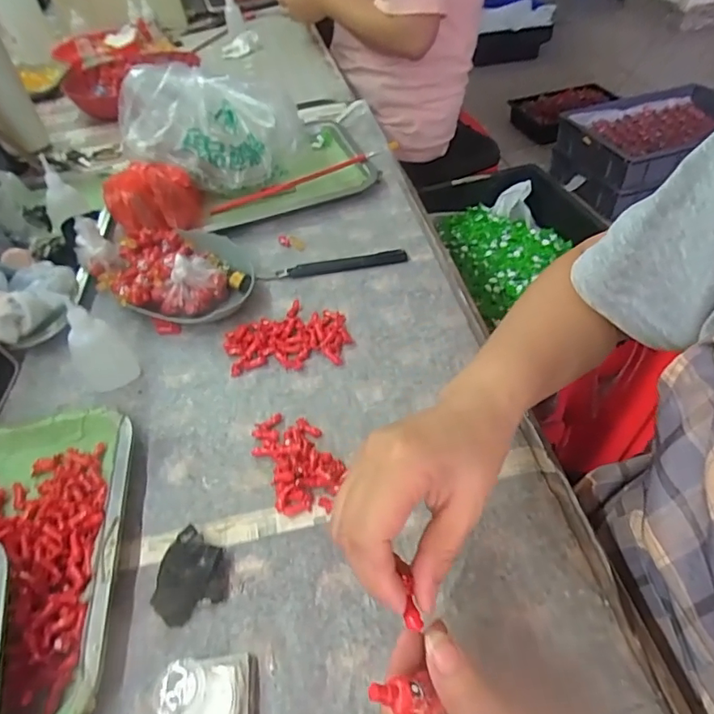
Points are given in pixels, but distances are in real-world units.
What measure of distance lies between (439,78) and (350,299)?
749mm

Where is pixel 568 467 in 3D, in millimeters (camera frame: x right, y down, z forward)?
(393, 207, 955)

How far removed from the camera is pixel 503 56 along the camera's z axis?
2.325 m

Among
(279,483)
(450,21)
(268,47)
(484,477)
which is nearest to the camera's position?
(484,477)

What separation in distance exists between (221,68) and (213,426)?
90.0cm

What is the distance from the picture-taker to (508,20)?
2.372 meters

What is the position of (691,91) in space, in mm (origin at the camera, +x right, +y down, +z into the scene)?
(1173, -929, 1838)

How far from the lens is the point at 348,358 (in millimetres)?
455

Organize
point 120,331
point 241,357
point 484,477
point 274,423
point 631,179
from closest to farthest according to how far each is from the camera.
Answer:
point 484,477, point 274,423, point 241,357, point 120,331, point 631,179

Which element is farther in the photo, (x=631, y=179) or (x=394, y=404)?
(x=631, y=179)

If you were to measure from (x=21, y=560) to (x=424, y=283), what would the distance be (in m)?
0.400

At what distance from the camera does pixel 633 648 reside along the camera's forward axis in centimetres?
28.8

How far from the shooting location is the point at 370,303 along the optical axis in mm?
501

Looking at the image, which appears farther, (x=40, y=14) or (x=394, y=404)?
(x=40, y=14)

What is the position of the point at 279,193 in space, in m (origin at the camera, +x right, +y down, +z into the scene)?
(-0.098, -0.205, 0.650)

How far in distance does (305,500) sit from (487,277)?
599 millimetres

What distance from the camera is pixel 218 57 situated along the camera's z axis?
3.419ft

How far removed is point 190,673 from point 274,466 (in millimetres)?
152

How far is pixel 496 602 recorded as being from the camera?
308 mm

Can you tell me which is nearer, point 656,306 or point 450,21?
point 656,306

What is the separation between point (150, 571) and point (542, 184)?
0.924 metres

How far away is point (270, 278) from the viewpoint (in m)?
0.539

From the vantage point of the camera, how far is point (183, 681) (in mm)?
256
